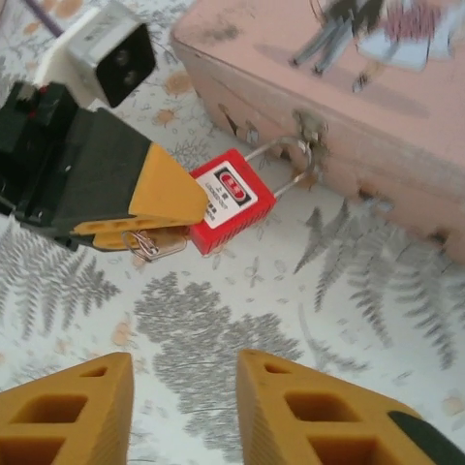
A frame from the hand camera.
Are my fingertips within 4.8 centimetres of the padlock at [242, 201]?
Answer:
nope
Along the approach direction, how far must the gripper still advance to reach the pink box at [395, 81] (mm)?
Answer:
132 millimetres
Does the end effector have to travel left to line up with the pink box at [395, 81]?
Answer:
nope
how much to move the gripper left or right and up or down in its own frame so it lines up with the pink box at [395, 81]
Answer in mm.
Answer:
right 105 millimetres / up 56 millimetres
